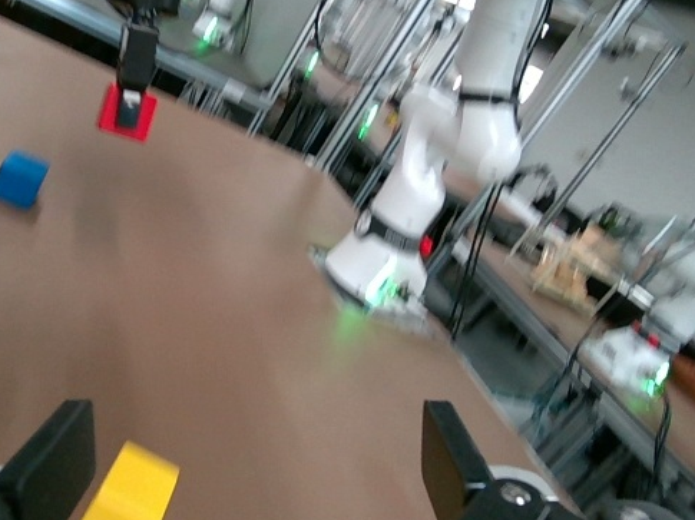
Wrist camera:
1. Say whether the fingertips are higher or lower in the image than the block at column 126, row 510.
higher
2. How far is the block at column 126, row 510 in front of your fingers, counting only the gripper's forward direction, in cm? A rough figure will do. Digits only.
22
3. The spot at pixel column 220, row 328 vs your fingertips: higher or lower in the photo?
higher
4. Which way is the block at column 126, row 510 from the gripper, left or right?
left
